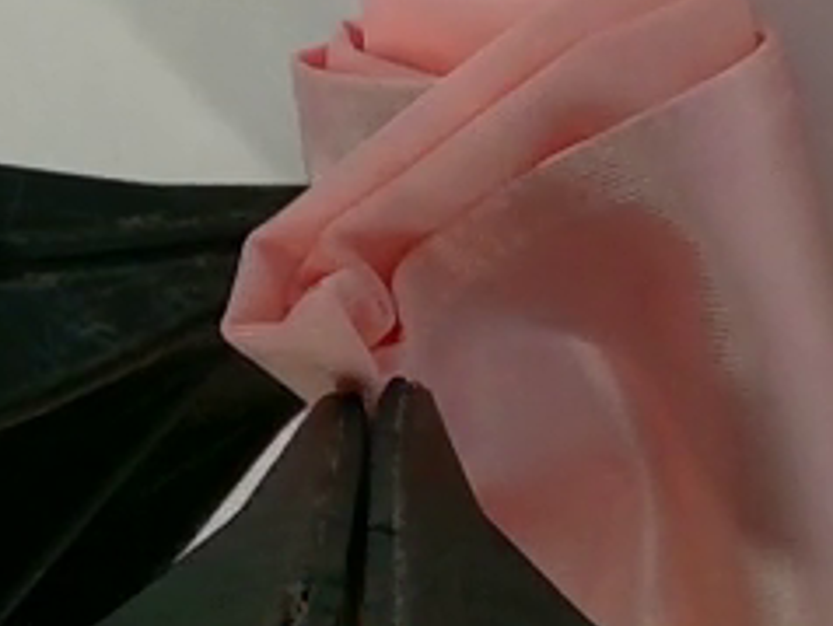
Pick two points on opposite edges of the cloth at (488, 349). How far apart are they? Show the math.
Real size ~ 5.9 cm
Opposite edges: (306, 395), (826, 265)
Size in the image = sqrt((826 - 306)**2 + (395 - 265)**2) = 536 px
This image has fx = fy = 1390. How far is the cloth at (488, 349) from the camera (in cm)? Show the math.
Distance from the camera = focal length * real size / size in the image = 1390 * 5.9 / 536 = 15.3 cm
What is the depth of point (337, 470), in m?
0.12
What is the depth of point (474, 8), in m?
0.18
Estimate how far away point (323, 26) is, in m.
0.21
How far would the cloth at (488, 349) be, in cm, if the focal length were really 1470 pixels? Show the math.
Distance from the camera = focal length * real size / size in the image = 1470 * 5.9 / 536 = 16.2 cm
